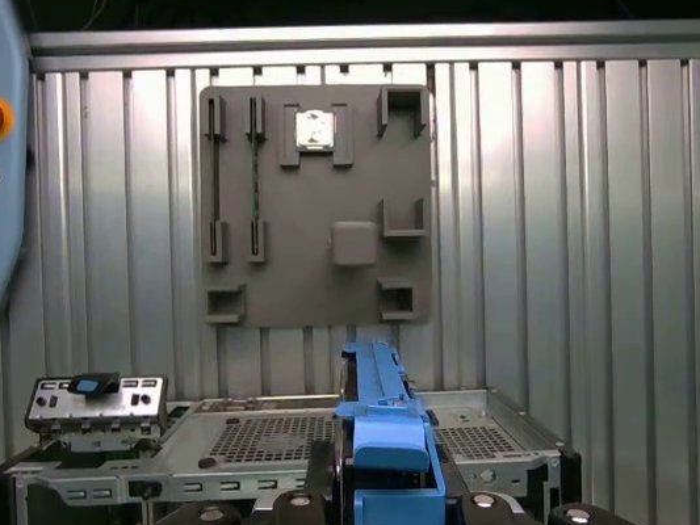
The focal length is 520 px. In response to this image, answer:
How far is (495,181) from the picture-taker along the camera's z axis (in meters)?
0.478

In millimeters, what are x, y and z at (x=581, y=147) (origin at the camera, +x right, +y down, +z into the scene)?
(215, -107, 482)

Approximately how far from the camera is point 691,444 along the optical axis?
48.1cm

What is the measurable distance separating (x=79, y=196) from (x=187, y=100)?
0.431 feet

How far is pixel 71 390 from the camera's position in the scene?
0.330 meters

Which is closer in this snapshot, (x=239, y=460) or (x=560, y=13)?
(x=239, y=460)

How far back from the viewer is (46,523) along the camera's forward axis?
33.2cm

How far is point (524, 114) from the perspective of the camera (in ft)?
1.570

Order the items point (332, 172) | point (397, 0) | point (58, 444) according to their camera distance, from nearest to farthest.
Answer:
point (58, 444) → point (332, 172) → point (397, 0)

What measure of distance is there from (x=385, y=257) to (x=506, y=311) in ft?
0.401

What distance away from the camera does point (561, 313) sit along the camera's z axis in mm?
479

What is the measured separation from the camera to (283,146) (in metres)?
0.456

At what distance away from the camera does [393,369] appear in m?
0.197

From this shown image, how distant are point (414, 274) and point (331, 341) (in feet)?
0.318

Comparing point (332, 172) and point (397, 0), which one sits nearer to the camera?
point (332, 172)

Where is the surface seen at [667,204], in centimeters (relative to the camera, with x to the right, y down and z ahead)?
(29.5, -5.4, 48.0)

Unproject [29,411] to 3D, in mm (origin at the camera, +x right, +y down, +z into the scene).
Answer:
(-212, 99, 338)

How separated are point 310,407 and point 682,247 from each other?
37.0 centimetres

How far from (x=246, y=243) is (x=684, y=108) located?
16.70 inches

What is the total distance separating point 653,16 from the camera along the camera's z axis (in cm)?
130.7

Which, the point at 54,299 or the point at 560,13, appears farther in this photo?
the point at 560,13

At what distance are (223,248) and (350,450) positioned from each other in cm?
34.3

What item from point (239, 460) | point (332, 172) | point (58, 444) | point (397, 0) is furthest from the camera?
point (397, 0)
